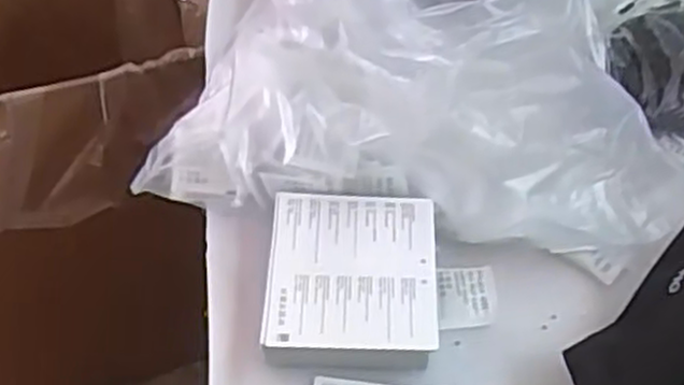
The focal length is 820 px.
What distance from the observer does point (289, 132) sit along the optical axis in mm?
465

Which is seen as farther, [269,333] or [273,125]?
[273,125]

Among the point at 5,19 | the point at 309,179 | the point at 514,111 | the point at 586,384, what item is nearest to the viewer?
the point at 586,384

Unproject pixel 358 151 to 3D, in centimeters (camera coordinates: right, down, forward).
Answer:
(1.0, -2.3, 47.1)

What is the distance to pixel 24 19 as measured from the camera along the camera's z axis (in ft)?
3.97

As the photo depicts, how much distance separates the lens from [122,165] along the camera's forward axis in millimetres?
864

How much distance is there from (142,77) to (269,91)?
39.2 centimetres

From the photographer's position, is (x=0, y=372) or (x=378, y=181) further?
(x=0, y=372)

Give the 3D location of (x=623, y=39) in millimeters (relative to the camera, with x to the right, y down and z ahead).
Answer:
(183, -100, 531)

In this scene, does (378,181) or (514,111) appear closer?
(514,111)

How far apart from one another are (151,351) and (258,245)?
2.774 ft

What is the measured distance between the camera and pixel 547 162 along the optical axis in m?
0.43

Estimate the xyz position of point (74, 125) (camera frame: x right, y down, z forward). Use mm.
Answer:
(-259, -64, 826)

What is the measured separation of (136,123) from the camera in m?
0.83

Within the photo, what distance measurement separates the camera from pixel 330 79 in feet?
1.65

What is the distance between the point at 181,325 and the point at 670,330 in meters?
0.98

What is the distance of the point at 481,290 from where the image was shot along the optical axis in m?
0.47

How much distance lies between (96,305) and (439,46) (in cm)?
94.2

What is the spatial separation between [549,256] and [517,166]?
8.5cm

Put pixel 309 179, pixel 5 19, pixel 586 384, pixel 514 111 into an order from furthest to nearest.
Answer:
1. pixel 5 19
2. pixel 309 179
3. pixel 514 111
4. pixel 586 384

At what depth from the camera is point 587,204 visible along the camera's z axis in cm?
44.5

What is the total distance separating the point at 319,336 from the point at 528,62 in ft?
0.61

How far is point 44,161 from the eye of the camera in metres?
0.85
